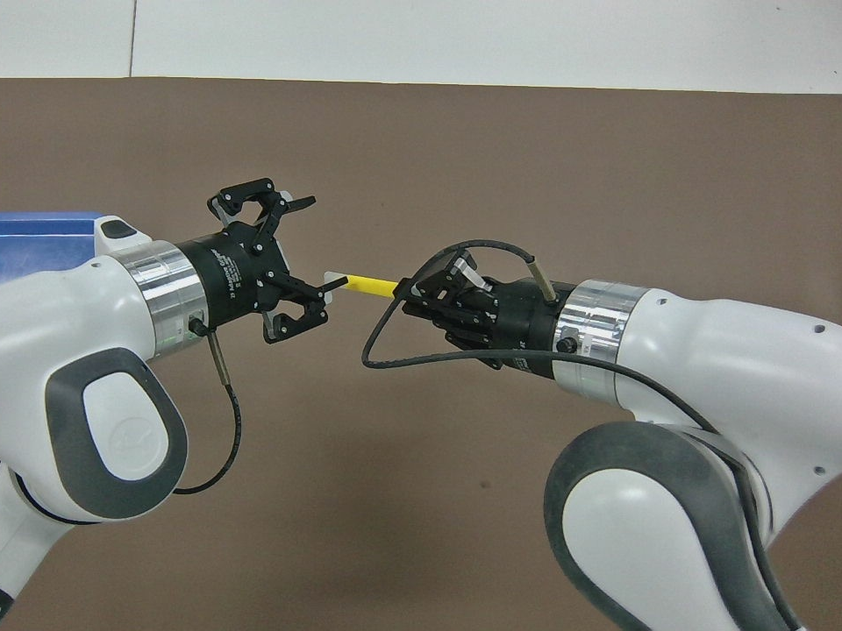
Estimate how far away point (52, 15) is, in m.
0.94
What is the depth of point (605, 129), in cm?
93.1
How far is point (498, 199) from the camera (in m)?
0.91
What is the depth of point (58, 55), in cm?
93.5
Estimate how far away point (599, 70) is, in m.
0.94
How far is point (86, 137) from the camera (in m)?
0.91
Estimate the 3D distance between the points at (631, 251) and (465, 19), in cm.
44.8
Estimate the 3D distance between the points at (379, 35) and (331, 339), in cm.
48.5
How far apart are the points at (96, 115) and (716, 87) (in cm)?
95.9
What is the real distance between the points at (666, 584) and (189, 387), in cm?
70.3
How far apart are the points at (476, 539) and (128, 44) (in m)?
0.91
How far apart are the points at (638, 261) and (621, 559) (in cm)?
68.5
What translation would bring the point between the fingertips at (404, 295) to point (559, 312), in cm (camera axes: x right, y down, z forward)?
10.5, 1.7, -15.2
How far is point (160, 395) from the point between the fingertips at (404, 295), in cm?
25.5
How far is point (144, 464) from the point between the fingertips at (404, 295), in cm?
28.5
